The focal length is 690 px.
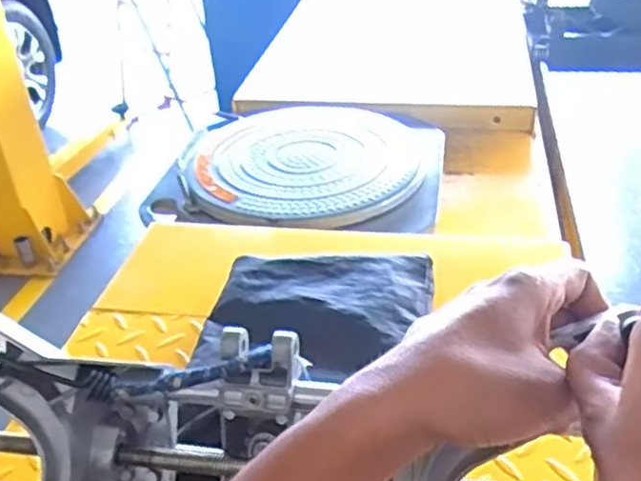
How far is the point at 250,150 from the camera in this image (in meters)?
1.031

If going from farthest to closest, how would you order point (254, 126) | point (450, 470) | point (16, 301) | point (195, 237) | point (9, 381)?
point (16, 301)
point (254, 126)
point (195, 237)
point (9, 381)
point (450, 470)

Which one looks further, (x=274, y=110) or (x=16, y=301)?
(x=16, y=301)

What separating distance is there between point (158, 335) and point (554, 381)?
453 mm

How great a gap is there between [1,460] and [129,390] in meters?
0.235

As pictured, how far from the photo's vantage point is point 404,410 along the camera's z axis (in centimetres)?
29.5

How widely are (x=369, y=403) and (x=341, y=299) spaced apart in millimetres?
351

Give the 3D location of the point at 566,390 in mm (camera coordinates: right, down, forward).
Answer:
(111, 68, 314)

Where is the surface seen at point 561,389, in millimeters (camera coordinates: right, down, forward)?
(109, 67, 314)

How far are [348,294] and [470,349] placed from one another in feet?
1.114

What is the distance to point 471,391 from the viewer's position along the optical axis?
0.304 metres

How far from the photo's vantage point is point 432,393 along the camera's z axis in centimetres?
29.9

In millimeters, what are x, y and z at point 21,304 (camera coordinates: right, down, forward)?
(-1184, 252, 2741)

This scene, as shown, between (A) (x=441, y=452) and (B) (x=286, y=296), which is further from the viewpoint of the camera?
(B) (x=286, y=296)

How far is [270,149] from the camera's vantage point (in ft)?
3.342

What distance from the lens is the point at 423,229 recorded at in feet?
2.888

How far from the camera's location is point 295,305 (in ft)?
2.127

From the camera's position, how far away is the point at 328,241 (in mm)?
841

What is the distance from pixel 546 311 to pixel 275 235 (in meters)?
0.521

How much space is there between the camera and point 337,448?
0.290m

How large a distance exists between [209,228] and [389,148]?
0.999ft

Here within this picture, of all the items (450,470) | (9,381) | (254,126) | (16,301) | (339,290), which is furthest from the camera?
(16,301)

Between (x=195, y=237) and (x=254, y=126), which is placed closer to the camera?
(x=195, y=237)
